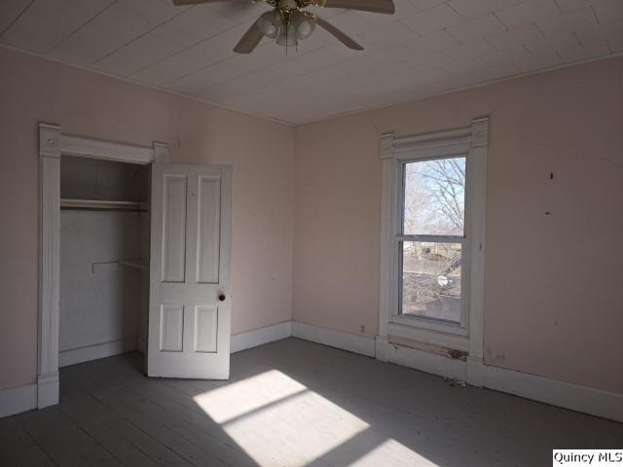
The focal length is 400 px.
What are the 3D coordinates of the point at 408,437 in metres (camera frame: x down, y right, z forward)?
(1.42, 0.67, 2.81)

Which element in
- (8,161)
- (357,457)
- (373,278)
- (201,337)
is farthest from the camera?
(373,278)

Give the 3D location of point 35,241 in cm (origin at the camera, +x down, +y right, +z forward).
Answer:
(7, -217, 317)

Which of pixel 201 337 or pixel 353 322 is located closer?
pixel 201 337

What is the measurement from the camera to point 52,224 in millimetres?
3229

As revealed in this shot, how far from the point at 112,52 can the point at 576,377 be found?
4.45m

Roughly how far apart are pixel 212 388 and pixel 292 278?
203 centimetres

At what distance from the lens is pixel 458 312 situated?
394 cm

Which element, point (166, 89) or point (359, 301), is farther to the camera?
point (359, 301)

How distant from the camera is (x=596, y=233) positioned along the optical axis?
10.3ft

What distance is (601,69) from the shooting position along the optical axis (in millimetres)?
3123

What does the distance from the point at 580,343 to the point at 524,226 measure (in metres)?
1.03

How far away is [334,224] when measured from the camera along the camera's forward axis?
193 inches

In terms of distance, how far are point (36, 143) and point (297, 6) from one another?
2.40 m

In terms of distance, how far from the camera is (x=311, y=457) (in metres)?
2.55

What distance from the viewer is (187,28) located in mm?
2713

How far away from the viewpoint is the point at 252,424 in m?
2.96

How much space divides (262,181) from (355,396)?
2.68m

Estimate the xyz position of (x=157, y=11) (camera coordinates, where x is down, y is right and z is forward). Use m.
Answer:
(-1.38, -0.96, 2.50)

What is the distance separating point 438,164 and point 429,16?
178cm

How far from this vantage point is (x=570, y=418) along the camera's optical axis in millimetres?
3074

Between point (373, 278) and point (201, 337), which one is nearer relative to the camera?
point (201, 337)

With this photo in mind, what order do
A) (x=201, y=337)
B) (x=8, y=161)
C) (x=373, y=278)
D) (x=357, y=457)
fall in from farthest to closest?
(x=373, y=278)
(x=201, y=337)
(x=8, y=161)
(x=357, y=457)
